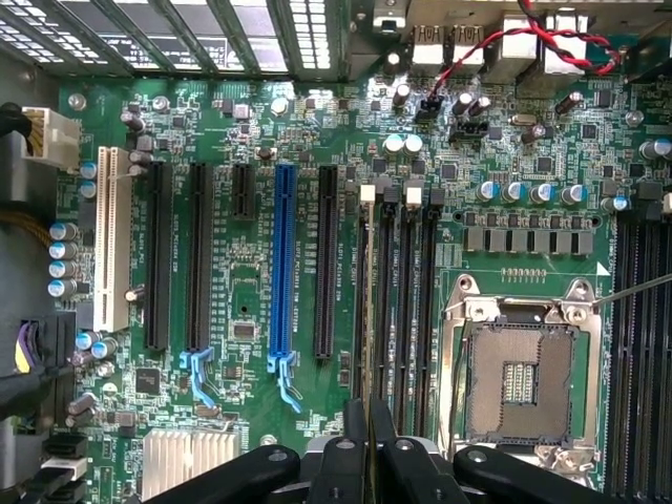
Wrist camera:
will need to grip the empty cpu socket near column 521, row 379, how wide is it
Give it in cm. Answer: 5
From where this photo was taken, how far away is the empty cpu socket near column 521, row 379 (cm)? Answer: 20
